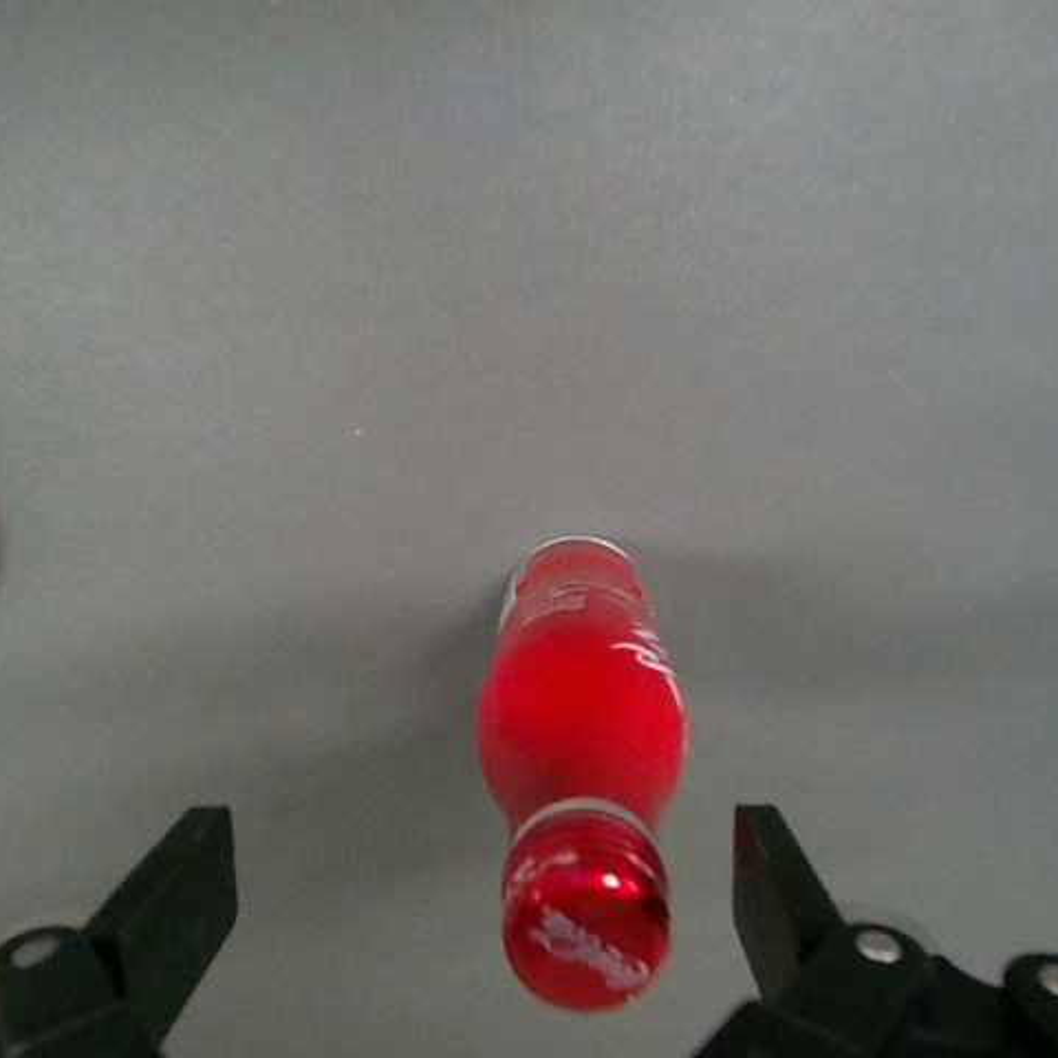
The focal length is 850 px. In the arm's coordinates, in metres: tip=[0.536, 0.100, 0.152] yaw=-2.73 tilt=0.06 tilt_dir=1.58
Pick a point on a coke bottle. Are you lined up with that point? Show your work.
Coke bottle: at (578, 699)
Spot straight below the gripper: (483, 770)
Gap right in the image ≈ 0.020 m
Gap up in the image ≈ 0.015 m
Image right, in the arm's axes = (cos(yaw), sin(yaw)) = (cos(-2.73), sin(-2.73)) = (-0.916, -0.400)
Image up, in the arm's axes = (-sin(yaw), cos(yaw)) = (0.400, -0.916)
Move = gap right · image right + gap up · image up = 0.020 · (-0.916, -0.400) + 0.015 · (0.400, -0.916) = (-0.012, -0.022) m
Target = tip + move = (0.536, 0.100) + (-0.012, -0.022) = (0.524, 0.078) m
Length of the move = √((-0.012)² + (-0.022)²) = 0.025 m
Lined up (within 0.02 m)? 0.025 ≥ 0.02, so no
